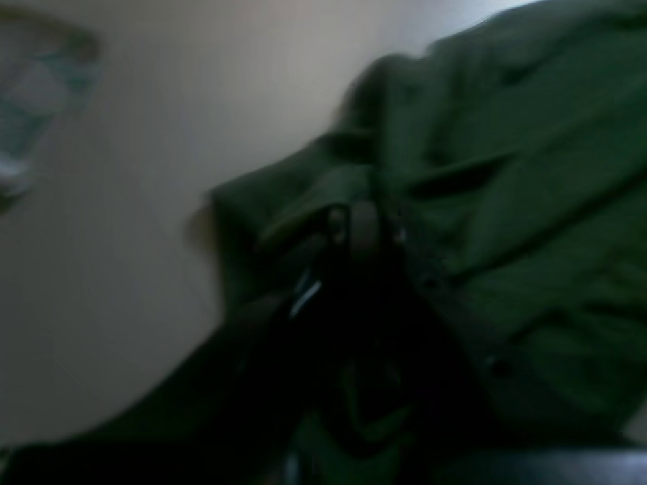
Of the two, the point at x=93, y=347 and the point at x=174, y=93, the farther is the point at x=174, y=93.
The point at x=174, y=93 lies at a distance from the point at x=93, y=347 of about 14.2 centimeters.
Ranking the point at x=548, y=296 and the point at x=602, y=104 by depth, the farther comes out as the point at x=602, y=104.
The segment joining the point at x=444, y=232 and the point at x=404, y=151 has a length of 4.7 centimeters.
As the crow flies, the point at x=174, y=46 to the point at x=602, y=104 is 26.2 centimeters.
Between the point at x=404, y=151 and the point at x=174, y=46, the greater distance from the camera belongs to the point at x=174, y=46.
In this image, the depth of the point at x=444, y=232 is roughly 17.6 centimeters.
